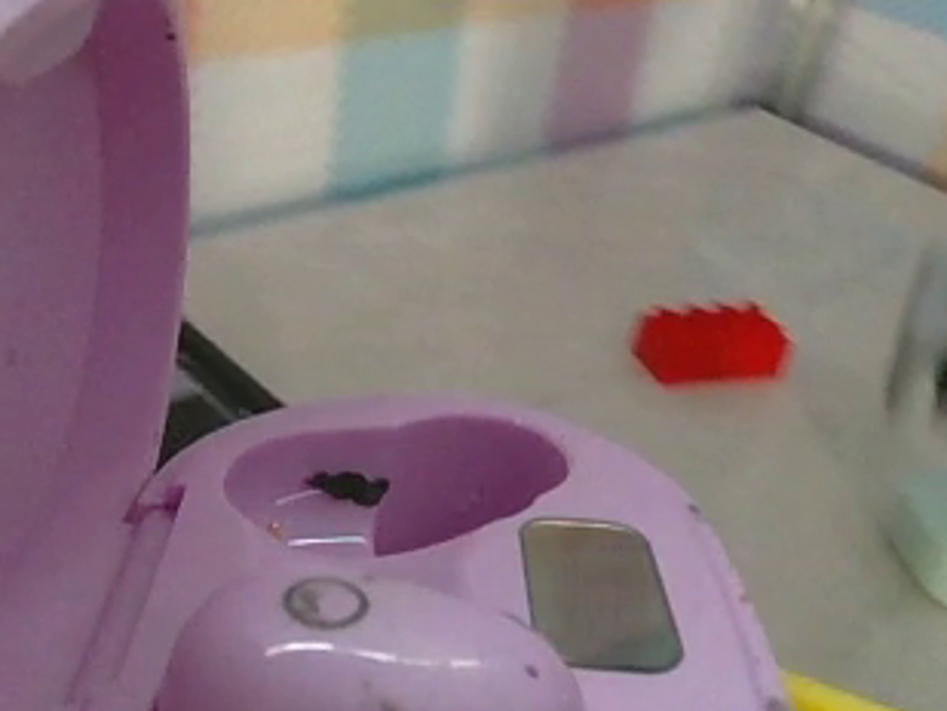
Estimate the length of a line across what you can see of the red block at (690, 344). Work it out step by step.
Physical size ≈ 7.1 cm
Edge pixels: (632, 347), (789, 341)
Size in the image = √((789 − 632)² + (347 − 341)²) = 157 px
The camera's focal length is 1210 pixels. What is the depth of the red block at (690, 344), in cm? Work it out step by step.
Depth = focal length × physical size ÷ size in the image = 1210 × 7.1 ÷ 157 = 54.7 cm
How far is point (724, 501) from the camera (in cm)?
46.2
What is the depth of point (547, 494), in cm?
8.6
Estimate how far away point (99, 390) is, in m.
0.100
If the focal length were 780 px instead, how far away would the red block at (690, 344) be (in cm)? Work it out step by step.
Depth = focal length × physical size ÷ size in the image = 780 × 7.1 ÷ 157 = 35.3 cm
